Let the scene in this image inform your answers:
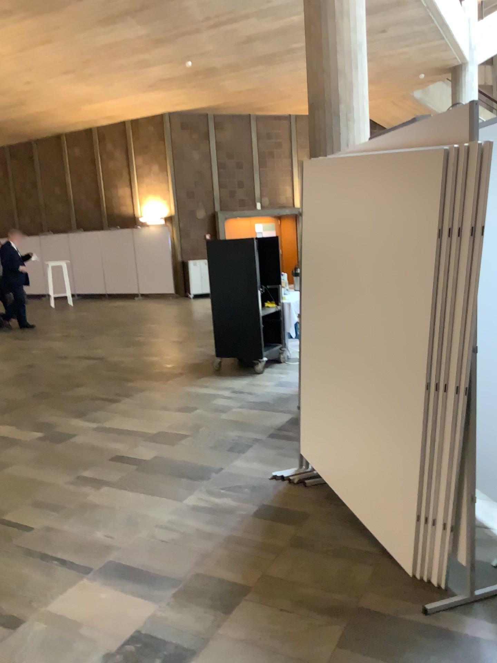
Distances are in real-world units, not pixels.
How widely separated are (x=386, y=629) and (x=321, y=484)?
122cm

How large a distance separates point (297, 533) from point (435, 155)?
1914 millimetres

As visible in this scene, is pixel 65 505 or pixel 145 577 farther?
pixel 65 505

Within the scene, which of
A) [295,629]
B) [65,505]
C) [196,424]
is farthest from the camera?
[196,424]

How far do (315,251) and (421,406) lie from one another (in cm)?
110

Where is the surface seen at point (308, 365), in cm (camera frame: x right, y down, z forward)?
(34, 21, 322)

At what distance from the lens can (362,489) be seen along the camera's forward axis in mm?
2750

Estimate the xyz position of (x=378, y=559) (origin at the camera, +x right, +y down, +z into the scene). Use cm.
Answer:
(59, 106, 254)

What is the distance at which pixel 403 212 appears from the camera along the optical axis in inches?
86.6

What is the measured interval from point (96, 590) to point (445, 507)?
1566 mm

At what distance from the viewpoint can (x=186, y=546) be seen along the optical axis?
277cm

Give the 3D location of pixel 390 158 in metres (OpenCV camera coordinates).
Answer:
(0.57, -0.70, 2.23)

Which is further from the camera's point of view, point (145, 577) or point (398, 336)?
point (145, 577)

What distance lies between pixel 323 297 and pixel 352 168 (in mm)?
726

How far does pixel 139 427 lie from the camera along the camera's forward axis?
4.55 meters

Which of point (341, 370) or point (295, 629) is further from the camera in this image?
point (341, 370)

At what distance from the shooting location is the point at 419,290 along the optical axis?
2.15 m

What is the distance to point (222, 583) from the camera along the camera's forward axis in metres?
2.45

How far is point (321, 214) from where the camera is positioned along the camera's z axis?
2855mm

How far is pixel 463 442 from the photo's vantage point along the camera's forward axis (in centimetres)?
215

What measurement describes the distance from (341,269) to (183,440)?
2104 mm

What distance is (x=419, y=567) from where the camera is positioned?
2.37m

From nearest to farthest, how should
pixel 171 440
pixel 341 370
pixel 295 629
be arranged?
pixel 295 629 < pixel 341 370 < pixel 171 440
